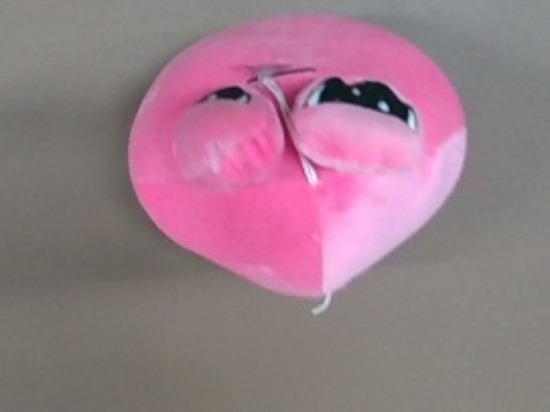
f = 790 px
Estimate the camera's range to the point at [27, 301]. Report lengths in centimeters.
54.1 cm from the camera.
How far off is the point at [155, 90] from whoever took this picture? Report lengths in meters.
Looks like 0.432 m.
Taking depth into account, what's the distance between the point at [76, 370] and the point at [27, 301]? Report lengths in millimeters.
~60 mm
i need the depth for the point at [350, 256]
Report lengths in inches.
15.6 in or so.
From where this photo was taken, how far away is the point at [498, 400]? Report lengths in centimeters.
55.4 cm, roughly.
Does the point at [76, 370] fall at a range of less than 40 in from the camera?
yes
